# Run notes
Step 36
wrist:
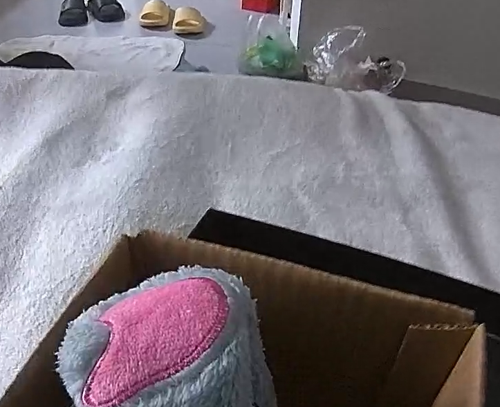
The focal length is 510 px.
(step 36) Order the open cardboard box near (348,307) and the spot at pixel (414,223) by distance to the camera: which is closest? open cardboard box near (348,307)
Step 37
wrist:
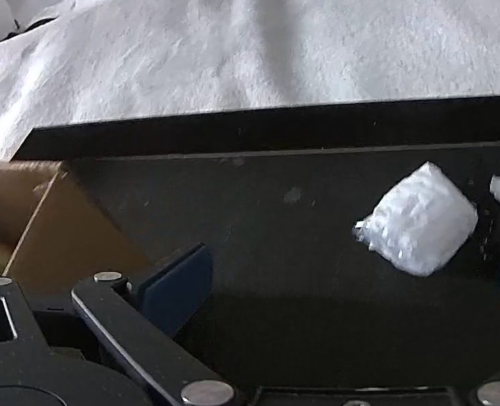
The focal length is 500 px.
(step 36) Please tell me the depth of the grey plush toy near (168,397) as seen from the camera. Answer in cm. 10.9
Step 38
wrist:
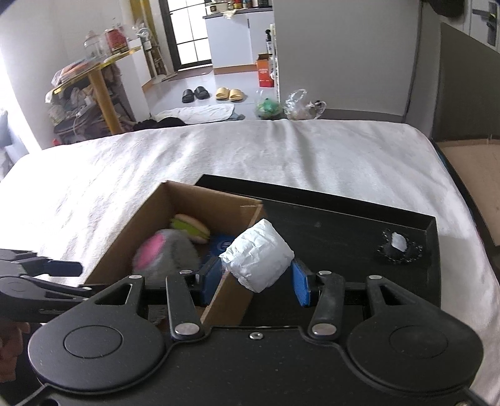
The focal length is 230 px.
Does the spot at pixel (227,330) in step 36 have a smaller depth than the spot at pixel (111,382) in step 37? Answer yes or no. no
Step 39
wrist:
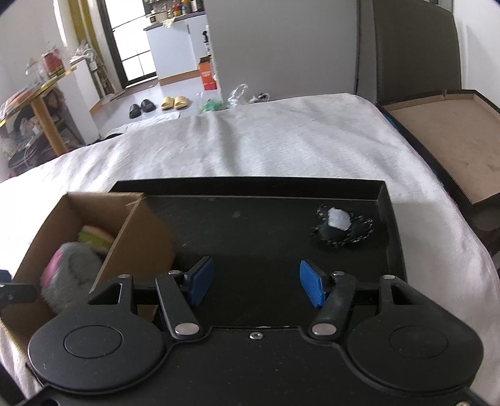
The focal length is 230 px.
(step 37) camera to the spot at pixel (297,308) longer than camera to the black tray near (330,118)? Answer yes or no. no
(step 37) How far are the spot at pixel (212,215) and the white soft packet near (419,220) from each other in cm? 12.3
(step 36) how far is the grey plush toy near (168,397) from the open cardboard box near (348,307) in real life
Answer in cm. 10.4
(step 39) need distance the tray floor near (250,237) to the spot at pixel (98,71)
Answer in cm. 321.4
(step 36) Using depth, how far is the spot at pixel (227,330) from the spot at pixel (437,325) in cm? 10.4
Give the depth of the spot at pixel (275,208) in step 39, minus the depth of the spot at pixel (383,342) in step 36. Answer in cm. 9.3
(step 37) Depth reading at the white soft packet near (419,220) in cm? 20.3
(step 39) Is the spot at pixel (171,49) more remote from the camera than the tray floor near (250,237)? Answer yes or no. yes
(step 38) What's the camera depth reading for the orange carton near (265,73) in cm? 178.4
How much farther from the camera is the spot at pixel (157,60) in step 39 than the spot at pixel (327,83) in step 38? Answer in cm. 74.1
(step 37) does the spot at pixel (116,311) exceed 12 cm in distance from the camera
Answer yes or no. no
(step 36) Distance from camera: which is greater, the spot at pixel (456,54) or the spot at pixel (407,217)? spot at pixel (456,54)
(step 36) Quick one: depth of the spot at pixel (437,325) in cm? 18.7
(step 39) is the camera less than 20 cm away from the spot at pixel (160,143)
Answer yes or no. no
